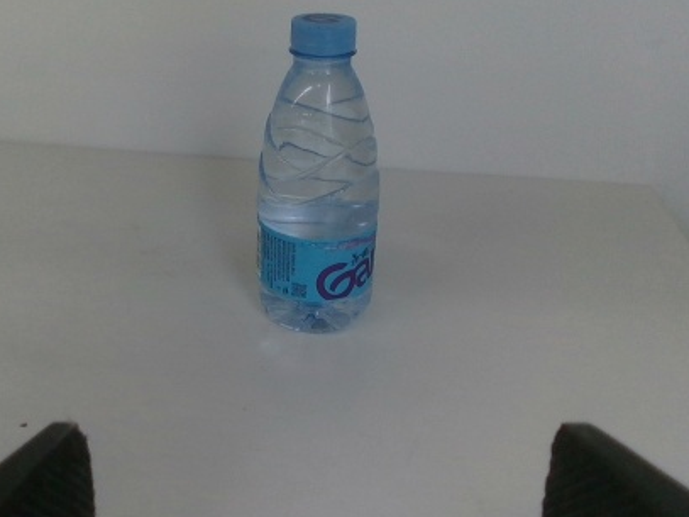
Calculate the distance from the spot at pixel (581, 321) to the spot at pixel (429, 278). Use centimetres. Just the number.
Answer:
9.2
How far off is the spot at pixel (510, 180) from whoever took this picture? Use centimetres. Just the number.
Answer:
63.3
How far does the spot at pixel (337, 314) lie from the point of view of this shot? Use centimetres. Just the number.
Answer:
41.8
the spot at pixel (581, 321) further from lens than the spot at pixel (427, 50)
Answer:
Nope.
